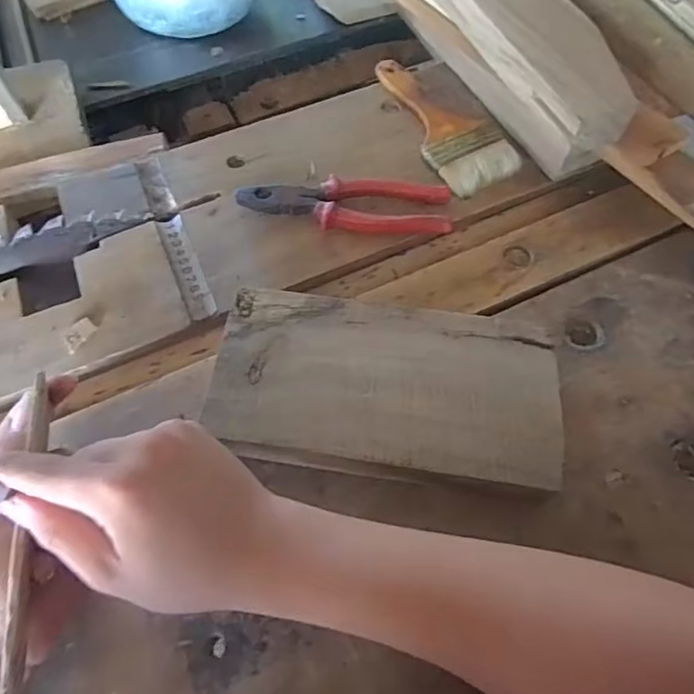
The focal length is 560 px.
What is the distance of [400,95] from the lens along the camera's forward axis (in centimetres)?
52.7

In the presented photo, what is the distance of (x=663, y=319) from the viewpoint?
0.424 m

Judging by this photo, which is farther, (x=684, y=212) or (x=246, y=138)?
(x=246, y=138)

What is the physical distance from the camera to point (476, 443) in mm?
345

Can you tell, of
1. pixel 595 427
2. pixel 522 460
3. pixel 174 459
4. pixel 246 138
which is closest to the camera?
pixel 174 459

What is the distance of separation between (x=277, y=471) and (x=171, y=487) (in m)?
0.118

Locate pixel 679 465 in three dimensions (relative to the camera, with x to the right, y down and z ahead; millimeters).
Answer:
(213, 73, 384)

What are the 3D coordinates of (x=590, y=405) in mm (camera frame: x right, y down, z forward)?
(165, 37, 397)

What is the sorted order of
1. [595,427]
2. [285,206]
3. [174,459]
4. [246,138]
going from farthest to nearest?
[246,138] → [285,206] → [595,427] → [174,459]

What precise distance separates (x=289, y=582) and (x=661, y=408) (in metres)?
0.273

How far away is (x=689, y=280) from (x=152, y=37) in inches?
27.11

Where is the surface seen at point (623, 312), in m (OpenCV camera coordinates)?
(0.206, -0.028, 0.427)

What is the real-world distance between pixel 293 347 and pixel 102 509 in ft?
0.519

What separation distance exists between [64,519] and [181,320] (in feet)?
0.620

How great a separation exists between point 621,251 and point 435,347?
0.195 m

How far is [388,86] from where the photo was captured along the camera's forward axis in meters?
0.534

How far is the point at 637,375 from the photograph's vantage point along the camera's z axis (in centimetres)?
40.4

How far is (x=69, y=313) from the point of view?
16.65 inches

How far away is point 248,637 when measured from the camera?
337 mm

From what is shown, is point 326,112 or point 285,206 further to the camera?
point 326,112

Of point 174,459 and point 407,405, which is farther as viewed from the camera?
point 407,405

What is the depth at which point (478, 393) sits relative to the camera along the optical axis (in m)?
0.358

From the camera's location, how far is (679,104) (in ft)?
1.417
